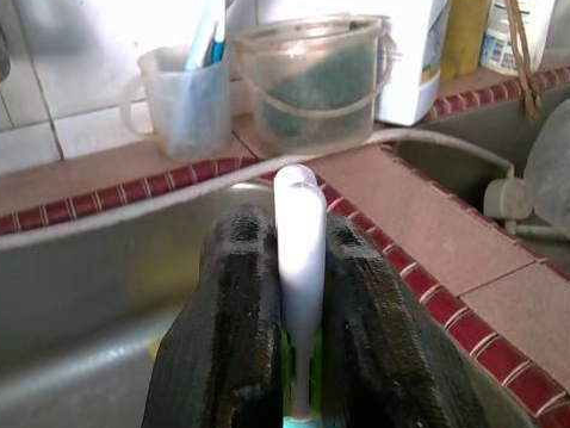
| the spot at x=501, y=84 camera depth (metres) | 0.517 |
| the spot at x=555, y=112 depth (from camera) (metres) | 0.510 |
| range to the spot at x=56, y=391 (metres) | 0.390 |
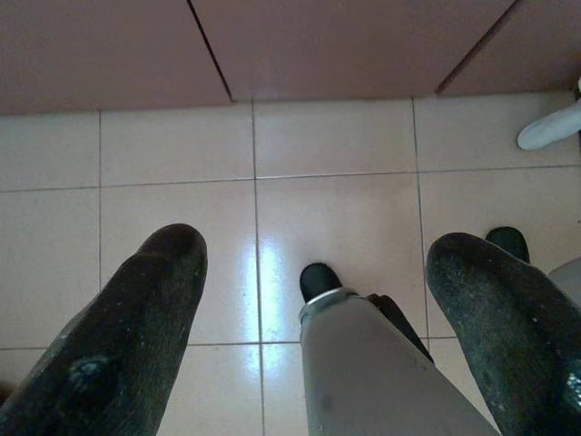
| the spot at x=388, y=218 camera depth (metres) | 0.645 |
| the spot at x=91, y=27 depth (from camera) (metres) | 0.419 |
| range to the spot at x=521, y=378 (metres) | 0.066 |
